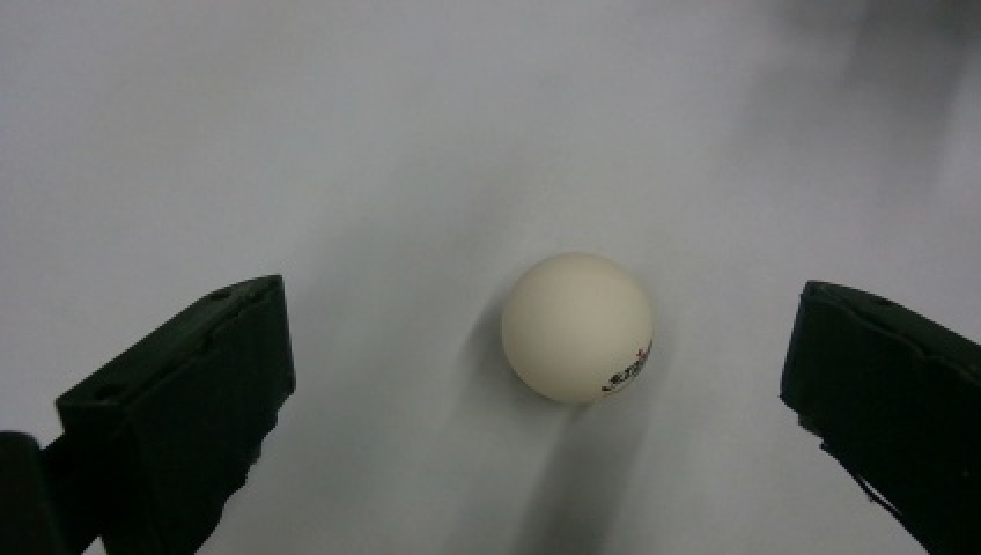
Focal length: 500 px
Prompt: the white ball how wide
A) 38 mm
B) 115 mm
C) 66 mm
D) 201 mm
Response: A

Prompt: Give me the depth of the white ball.
A) 73 mm
B) 119 mm
Response: B

